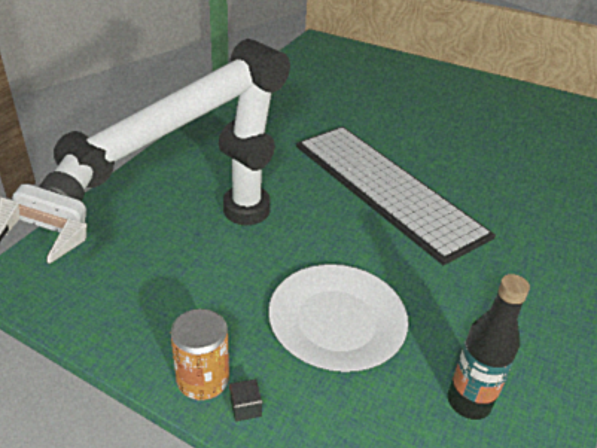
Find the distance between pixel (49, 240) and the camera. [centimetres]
It's about 106.1 centimetres away.
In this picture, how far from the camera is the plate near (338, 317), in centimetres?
96.1 centimetres.
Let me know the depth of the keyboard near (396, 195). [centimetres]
Roughly 118.5 centimetres from the viewpoint.
